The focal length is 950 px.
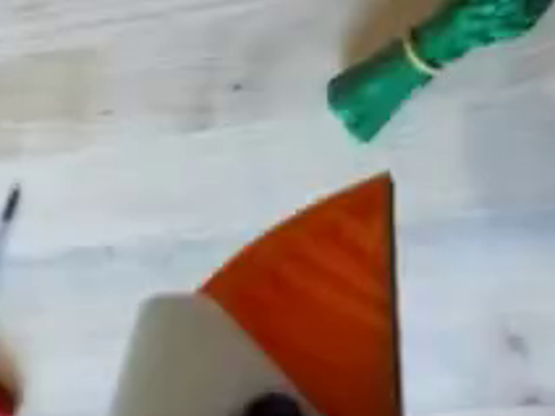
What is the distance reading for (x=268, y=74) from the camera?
423mm

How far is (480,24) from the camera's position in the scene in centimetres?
35.1

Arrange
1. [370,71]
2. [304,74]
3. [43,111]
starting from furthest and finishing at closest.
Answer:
1. [43,111]
2. [304,74]
3. [370,71]

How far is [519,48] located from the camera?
378 mm

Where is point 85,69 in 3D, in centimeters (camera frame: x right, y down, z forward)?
(-8.8, -6.4, 45.9)

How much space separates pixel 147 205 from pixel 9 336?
0.356 ft

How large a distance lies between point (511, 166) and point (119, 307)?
20.2 cm

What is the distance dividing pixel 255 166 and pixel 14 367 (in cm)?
17.3

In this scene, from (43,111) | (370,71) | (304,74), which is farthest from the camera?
(43,111)

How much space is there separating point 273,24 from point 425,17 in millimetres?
68

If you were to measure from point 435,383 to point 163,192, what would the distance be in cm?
15.3

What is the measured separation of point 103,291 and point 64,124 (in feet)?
0.269

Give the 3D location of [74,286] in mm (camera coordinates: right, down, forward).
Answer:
(-98, 38, 479)

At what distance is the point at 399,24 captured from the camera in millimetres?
396

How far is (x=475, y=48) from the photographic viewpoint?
362 mm

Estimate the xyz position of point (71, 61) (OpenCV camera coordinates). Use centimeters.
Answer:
(-9.5, -6.8, 46.1)

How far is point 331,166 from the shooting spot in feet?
1.365

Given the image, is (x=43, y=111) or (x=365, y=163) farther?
(x=43, y=111)

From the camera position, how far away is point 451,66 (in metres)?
0.391

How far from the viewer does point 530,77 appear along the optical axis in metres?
0.378

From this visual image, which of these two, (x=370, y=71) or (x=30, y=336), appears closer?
(x=370, y=71)

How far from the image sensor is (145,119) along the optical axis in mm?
450
